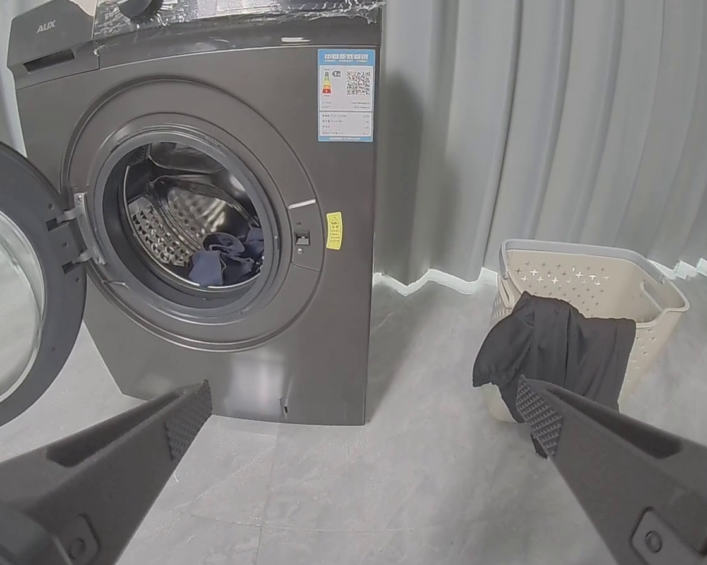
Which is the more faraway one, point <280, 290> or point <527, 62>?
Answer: Point <527, 62> is the more distant one.
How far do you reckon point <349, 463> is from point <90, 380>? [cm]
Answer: Close to 71.8 cm.
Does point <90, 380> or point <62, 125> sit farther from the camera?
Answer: Farther: point <90, 380>
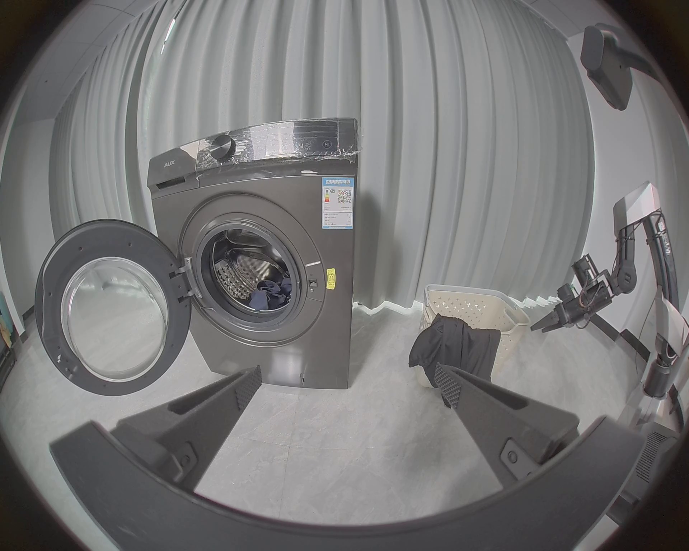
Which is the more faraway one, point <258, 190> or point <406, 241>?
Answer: Point <406, 241> is the more distant one.
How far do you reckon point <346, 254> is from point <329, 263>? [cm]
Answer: Close to 4.5 cm.
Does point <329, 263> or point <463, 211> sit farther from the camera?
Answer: Farther: point <463, 211>
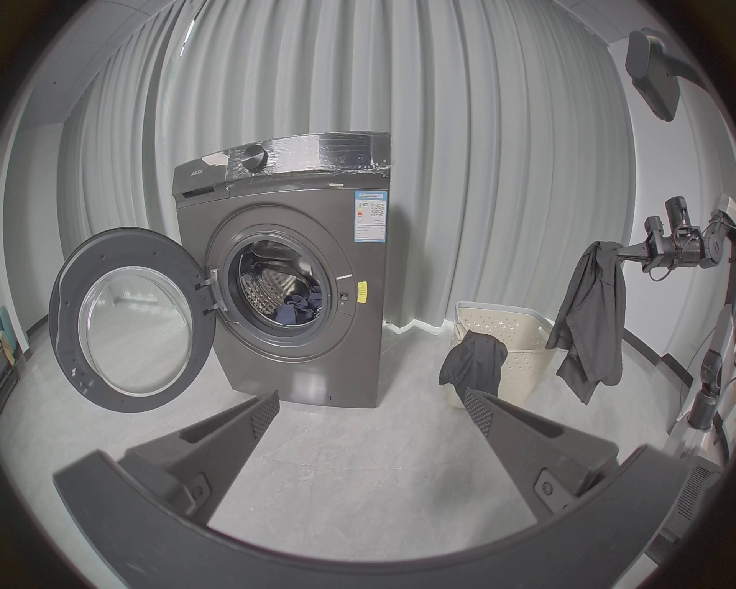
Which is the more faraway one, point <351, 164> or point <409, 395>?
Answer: Point <409, 395> is the more distant one.
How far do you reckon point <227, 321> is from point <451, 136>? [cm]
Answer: Close to 125.1 cm.
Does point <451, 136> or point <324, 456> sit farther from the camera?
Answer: Farther: point <451, 136>
